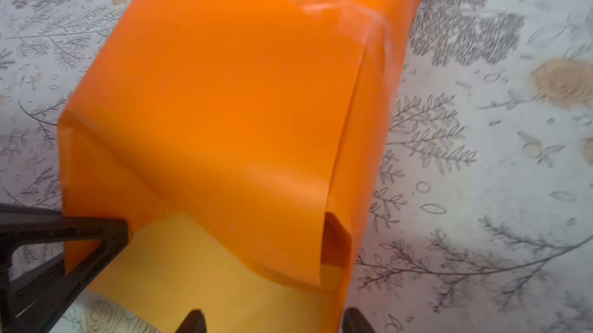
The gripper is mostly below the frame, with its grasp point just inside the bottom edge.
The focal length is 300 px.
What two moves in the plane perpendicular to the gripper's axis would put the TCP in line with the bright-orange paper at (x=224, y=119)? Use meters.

0.018 meters to the left and 0.048 meters up

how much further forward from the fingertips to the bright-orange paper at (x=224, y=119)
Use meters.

0.046 meters

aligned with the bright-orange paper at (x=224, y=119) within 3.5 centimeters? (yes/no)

no

